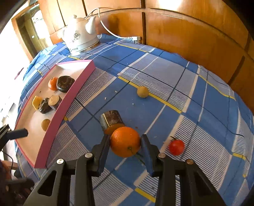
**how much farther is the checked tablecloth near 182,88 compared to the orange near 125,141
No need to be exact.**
That's about 82 mm.

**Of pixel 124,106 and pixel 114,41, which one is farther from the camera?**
Looks like pixel 114,41.

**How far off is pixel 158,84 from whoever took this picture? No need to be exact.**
206 mm or so.

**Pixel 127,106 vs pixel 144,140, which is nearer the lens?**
Should be pixel 144,140.

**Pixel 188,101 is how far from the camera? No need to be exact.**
Maybe 178 mm.

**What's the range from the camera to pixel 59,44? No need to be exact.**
The depth is 585 mm.

